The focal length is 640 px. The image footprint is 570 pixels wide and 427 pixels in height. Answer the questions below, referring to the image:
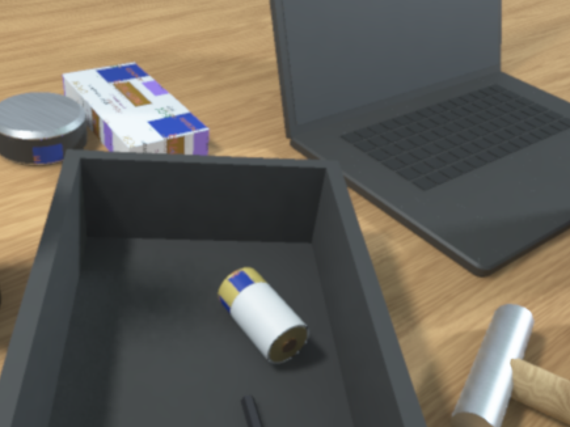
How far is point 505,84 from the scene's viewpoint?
806mm

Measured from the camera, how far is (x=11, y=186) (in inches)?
21.03

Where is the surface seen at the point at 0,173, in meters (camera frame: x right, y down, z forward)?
(-0.250, -0.035, 0.548)

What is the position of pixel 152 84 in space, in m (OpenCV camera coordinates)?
(-0.136, -0.133, 0.656)

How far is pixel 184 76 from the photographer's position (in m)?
0.748

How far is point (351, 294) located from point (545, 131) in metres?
0.419

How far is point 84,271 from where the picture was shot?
0.457m

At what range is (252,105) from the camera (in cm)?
70.9

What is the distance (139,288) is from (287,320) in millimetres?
119

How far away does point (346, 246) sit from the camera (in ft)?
1.349

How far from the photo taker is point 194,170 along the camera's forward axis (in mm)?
464

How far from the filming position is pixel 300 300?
46.2 cm

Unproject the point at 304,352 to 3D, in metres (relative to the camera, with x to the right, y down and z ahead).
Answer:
(0.013, 0.093, 0.421)

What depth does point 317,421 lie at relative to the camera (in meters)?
0.379
